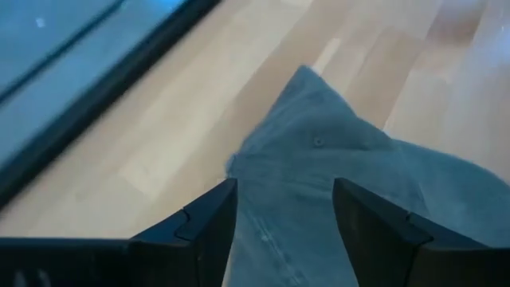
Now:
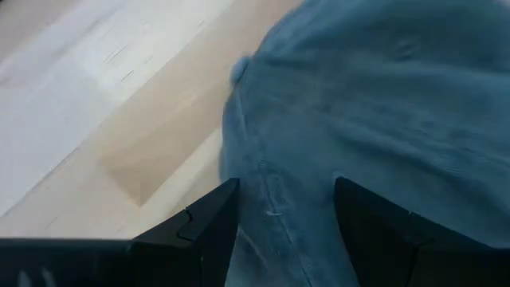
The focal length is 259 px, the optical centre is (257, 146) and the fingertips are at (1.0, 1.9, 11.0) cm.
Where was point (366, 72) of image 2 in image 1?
[298, 157]
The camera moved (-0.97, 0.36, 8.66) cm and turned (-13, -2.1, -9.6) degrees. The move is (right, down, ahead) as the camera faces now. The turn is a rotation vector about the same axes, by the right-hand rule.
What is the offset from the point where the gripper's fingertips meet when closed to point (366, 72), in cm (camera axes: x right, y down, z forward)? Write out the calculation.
Match in image 1: (298, 157)
Lens distortion: small
Corrected for the turn = (298, 157) rotated by (13, 2.1, 9.6) degrees = (311, 106)
Disparity in x = 311 - 366 = -55 px
Pixels from centre = 311 - 257 = 54 px
Depth = (focal length * move right - pixels from centre * move ahead) / disparity = (259 * (-0.97) - 54 * 8.66) / (-55) = (-251.23 - 467.64) / (-55) = -718.87 / (-55) = 13.1 cm
Right of the camera = (x - centre x) * depth / focal length = (366 - 257) * 13.1 / 259 = 5.5 cm
Down from the camera = (y - centre y) * depth / focal length = (72 - 146) * 13.1 / 259 = -3.7 cm
From the fingertips = (right, down, depth) - fingertips = (5.5, -3.7, 13.1) - (1.0, 1.9, 11.0) = (4.5, -5.6, 2.1) cm
Between the fingers? no
